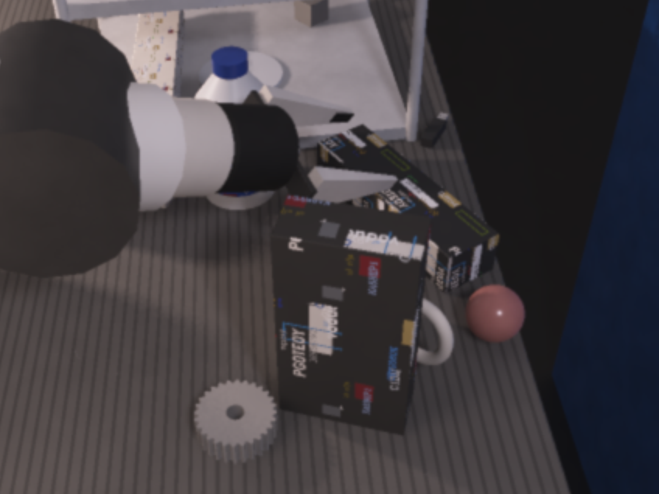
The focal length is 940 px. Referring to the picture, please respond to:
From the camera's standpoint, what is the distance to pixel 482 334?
70.1cm

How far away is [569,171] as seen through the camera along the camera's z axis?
232.1 cm

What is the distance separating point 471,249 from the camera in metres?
0.740

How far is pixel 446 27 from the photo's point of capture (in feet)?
9.268

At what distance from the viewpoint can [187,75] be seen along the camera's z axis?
0.968 meters

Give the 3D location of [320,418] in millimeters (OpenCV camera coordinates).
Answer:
(-6, 121, 666)

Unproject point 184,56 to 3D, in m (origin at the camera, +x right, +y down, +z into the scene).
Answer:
(-0.155, -0.203, 0.995)

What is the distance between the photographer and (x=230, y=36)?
1.024m

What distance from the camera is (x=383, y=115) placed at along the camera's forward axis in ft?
2.997

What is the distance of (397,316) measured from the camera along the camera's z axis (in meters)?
0.576

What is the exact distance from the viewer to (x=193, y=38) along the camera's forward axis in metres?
1.023
